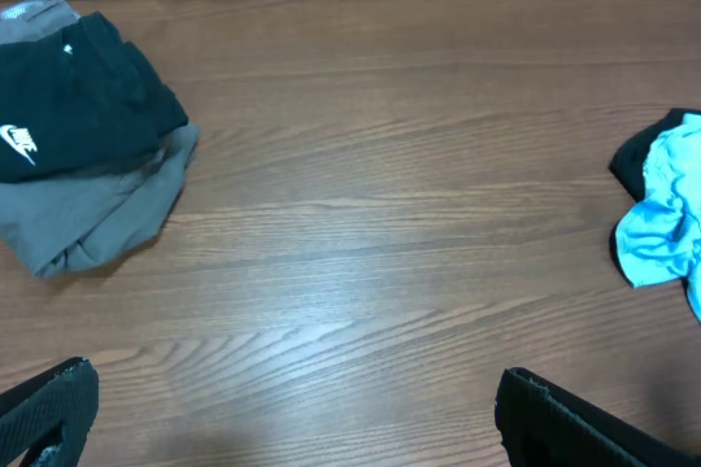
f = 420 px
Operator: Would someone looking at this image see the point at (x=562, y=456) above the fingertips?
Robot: No.
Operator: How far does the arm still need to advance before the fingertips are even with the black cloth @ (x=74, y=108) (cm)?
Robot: For the fingertips to be even with the black cloth @ (x=74, y=108), the arm must advance 37.2 cm.
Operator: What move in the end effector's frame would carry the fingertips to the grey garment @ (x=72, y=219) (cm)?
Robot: Measured from the fingertips in the end effector's frame, the grey garment @ (x=72, y=219) lies 23.6 cm left, 10.5 cm down and 32.4 cm forward.
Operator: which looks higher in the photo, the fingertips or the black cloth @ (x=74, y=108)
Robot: The black cloth @ (x=74, y=108) is higher in the photo.
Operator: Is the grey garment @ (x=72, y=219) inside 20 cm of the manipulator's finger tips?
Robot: no
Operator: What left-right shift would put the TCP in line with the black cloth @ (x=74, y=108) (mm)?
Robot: I need to move sideways to line up with the black cloth @ (x=74, y=108), and the move is 232 mm left.
